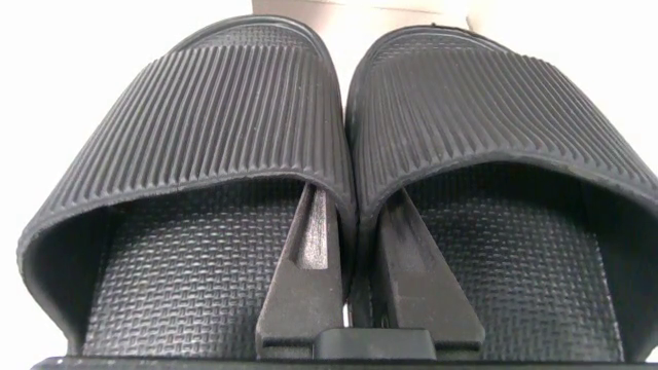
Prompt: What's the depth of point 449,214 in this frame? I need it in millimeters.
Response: approx. 112 mm

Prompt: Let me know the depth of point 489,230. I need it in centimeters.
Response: approx. 10.9 cm

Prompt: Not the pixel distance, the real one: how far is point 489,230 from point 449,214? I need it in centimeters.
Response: approx. 1.4 cm

